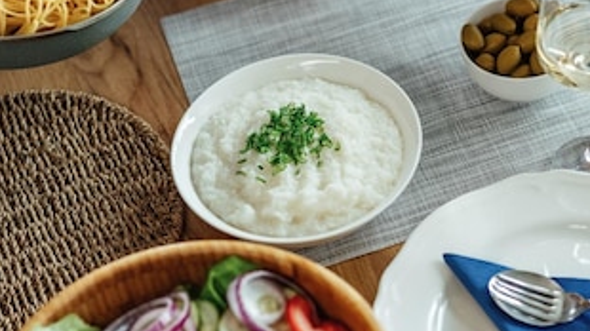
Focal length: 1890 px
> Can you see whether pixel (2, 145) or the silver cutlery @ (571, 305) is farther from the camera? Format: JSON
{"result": "pixel (2, 145)"}
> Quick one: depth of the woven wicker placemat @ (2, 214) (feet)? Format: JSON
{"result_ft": 4.9}
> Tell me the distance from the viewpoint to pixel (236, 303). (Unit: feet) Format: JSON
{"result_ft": 4.1}
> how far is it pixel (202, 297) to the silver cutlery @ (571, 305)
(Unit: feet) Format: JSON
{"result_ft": 0.9}
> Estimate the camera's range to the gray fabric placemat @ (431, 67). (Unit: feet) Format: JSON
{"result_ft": 5.2}
